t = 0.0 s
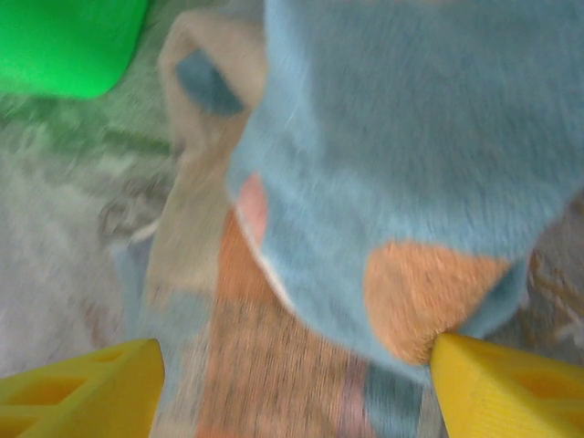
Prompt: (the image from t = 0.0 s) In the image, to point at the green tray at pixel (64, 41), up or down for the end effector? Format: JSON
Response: {"result": "up"}

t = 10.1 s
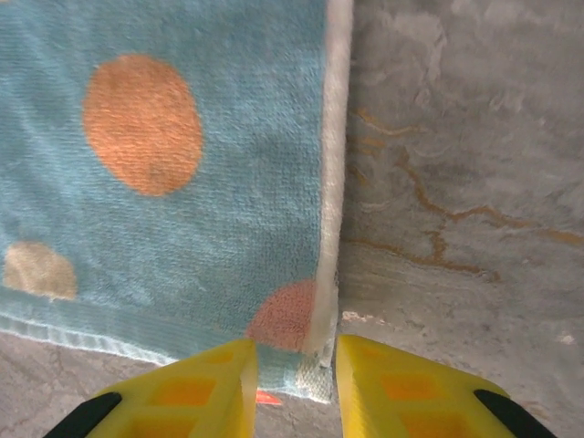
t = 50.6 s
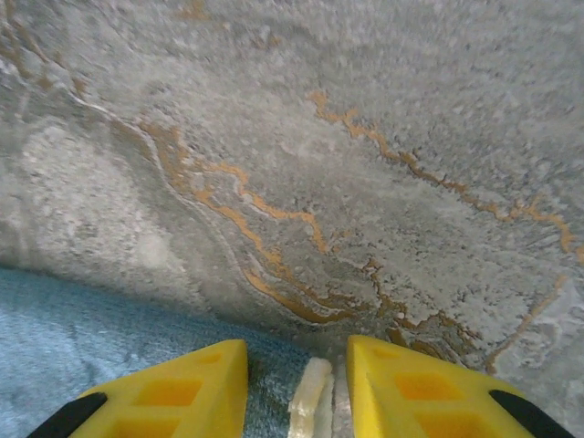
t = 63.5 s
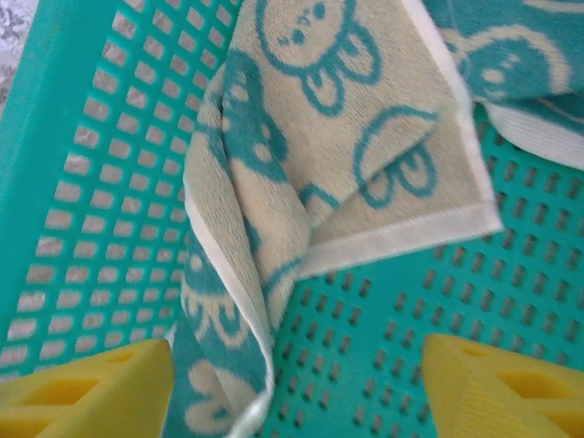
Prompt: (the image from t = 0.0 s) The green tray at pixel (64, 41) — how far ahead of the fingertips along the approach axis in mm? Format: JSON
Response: {"result_mm": 156}

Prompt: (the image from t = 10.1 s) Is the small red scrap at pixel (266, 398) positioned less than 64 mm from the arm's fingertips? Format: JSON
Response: {"result": true}

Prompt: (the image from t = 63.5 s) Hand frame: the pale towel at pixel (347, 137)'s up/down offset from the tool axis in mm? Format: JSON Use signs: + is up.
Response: {"up_mm": 37}

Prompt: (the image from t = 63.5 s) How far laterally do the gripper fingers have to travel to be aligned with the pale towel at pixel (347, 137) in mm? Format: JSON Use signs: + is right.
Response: {"right_mm": 24}

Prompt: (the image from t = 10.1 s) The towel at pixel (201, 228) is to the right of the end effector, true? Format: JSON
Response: {"result": false}

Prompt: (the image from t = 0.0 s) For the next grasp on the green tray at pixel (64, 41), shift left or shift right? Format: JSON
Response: {"result": "left"}

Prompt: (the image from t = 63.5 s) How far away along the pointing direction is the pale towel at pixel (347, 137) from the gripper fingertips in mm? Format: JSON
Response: {"result_mm": 92}

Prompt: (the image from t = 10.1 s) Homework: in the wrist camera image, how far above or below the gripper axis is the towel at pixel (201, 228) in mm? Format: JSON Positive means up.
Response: {"up_mm": 18}

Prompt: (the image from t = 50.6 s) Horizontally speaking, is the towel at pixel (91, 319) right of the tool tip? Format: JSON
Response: {"result": false}

